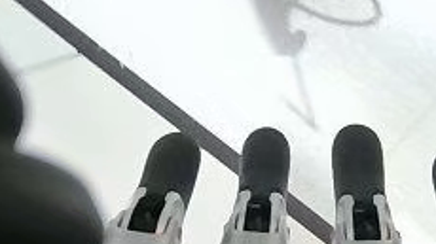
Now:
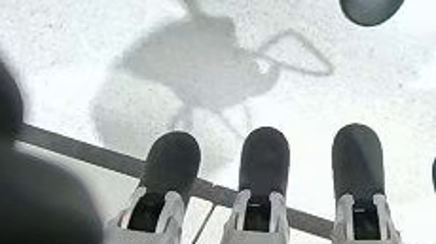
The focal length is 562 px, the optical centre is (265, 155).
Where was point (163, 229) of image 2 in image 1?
on the gripper
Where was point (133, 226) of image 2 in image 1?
on the gripper
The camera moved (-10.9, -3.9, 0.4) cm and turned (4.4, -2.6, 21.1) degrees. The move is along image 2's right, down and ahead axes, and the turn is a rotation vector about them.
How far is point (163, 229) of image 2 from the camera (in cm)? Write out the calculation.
Same point in image 1: it moves with the camera, so can't triangulate
Estimated depth ≈ 10.2 cm
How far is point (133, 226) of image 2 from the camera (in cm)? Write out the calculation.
Same point in image 1: it moves with the camera, so can't triangulate
Estimated depth ≈ 10.1 cm
